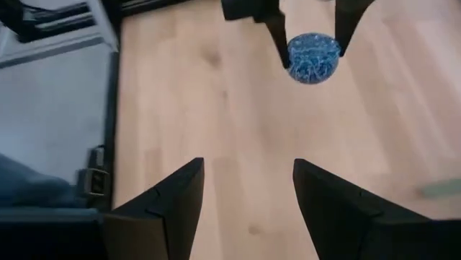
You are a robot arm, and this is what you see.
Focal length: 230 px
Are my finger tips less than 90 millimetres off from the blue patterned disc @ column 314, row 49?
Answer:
No
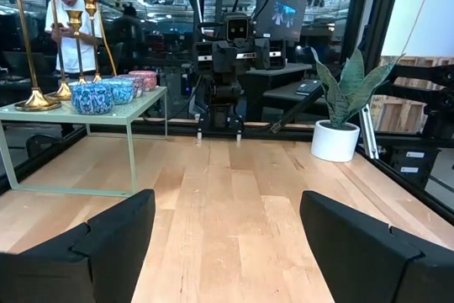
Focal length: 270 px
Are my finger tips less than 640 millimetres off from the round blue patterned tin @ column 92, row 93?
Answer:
Yes
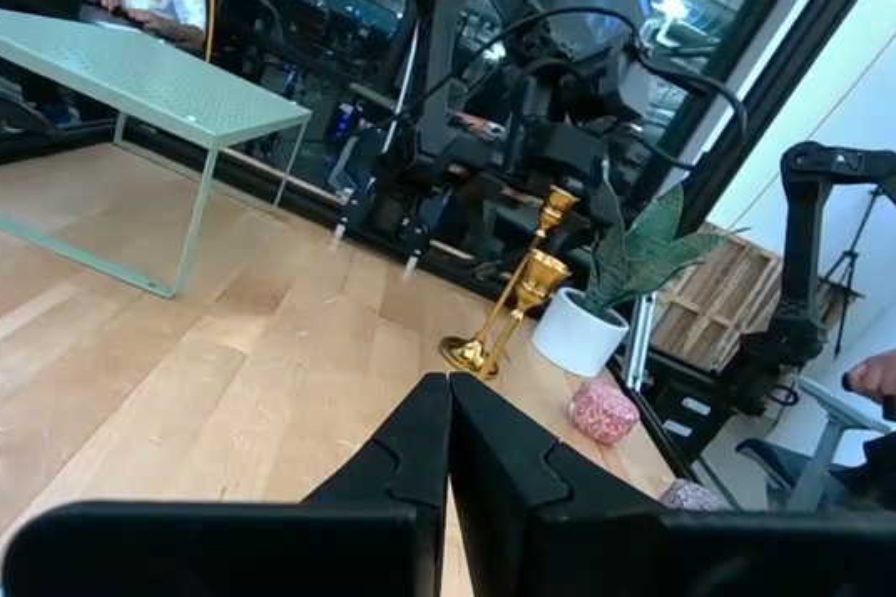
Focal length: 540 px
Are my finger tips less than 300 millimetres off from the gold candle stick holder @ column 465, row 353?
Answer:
No
